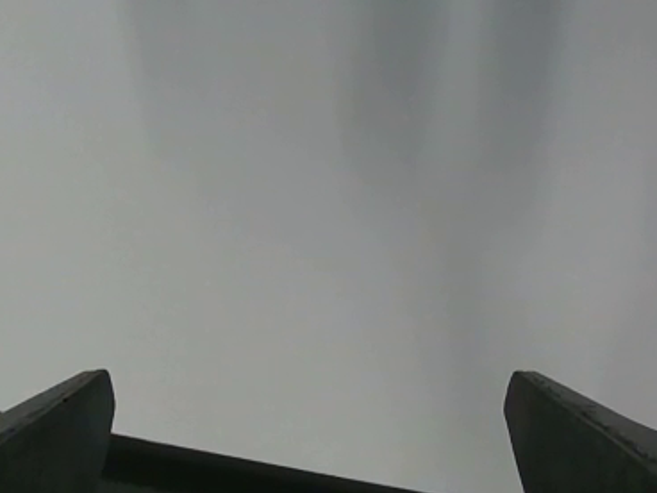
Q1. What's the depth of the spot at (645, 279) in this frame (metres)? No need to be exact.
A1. Around 0.28 m

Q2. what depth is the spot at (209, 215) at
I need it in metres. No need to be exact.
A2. Around 0.32 m

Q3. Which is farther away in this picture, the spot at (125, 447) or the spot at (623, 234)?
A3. The spot at (125, 447)

